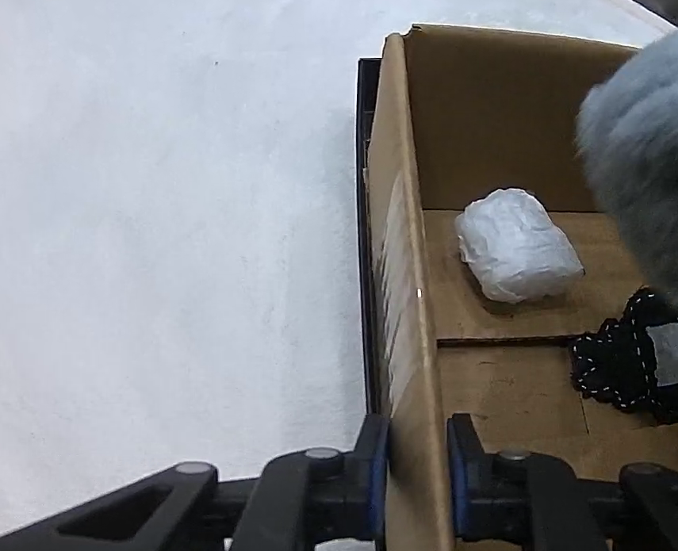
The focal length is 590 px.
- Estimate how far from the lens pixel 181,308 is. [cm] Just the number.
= 24.8
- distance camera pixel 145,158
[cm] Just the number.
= 30.2
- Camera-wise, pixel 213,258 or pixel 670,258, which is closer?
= pixel 670,258
